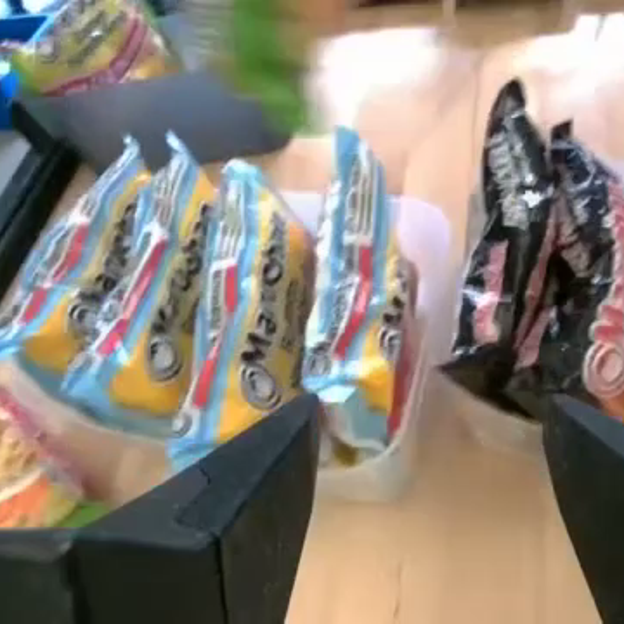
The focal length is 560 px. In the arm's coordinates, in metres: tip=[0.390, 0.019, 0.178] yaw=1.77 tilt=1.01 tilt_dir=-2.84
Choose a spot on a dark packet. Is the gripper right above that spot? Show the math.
Dark packet: at (505, 285)
Going straight down, the gripper lands at: (466, 600)
Error right in the image ≈ 0.026 m
Error up in the image ≈ 0.084 m
Image right, in the arm's axes = (cos(yaw), sin(yaw)) = (cos(1.77), sin(1.77)) = (-0.198, 0.980)
Image up, in the arm's axes = (-sin(yaw), cos(yaw)) = (-0.980, -0.198)
Move = error right * image right + error up * image up = 0.026 * (-0.198, 0.980) + 0.084 * (-0.980, -0.198) = (-0.087, 0.009) m
Target = tip + move = (0.390, 0.019) + (-0.087, 0.009) = (0.303, 0.028) m
Distance to move = sqrt((-0.087)^2 + 0.009^2) = 0.087 m
Lined up (within 0.02 m)? 0.087 >= 0.02, so no
